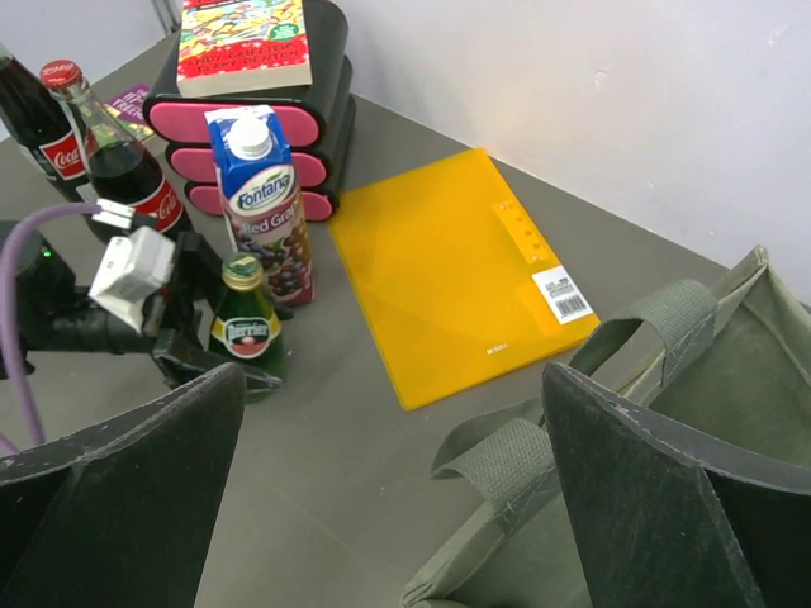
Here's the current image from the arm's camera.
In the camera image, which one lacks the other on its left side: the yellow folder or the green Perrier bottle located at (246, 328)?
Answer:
The green Perrier bottle
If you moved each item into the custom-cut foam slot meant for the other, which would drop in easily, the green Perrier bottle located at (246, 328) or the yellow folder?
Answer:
The green Perrier bottle
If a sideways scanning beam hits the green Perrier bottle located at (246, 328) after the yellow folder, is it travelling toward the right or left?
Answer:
Left
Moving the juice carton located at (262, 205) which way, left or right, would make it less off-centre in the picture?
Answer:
Right
